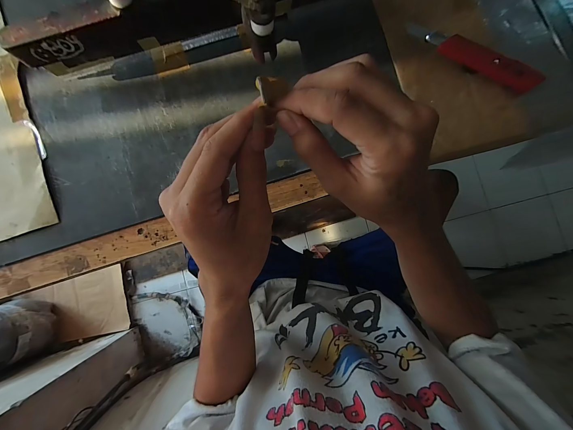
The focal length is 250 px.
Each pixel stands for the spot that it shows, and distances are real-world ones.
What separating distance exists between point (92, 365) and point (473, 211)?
1764mm

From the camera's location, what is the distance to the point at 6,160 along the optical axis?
0.292 m

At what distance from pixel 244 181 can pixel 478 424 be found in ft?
0.897

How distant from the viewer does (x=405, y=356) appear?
10.85 inches

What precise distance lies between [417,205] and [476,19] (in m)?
0.304

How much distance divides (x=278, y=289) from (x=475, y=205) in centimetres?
126.0

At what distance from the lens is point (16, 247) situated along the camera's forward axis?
11.42 inches

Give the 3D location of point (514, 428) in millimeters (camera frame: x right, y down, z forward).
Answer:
(183, 172, 200)

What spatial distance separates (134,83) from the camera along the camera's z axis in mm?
306

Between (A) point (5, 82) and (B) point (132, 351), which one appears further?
(B) point (132, 351)

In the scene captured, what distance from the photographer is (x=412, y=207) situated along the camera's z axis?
18.4 centimetres

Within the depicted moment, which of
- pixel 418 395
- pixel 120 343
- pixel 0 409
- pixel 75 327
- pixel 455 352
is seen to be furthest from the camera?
pixel 75 327

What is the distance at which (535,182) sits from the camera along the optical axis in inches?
46.48

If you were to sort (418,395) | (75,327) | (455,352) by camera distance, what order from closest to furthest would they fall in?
1. (418,395)
2. (455,352)
3. (75,327)

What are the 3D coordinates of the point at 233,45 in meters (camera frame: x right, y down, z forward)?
(-0.067, -0.213, 0.313)

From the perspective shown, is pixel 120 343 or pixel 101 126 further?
pixel 120 343

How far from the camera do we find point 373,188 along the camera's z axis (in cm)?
15.5

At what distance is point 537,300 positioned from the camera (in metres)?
0.837

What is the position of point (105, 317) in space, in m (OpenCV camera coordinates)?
(-0.812, 0.458, 1.114)

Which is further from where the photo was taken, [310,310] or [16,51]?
[310,310]

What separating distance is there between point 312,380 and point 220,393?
10.9 centimetres

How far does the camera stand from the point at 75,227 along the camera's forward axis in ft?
0.956

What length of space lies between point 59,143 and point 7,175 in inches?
2.62
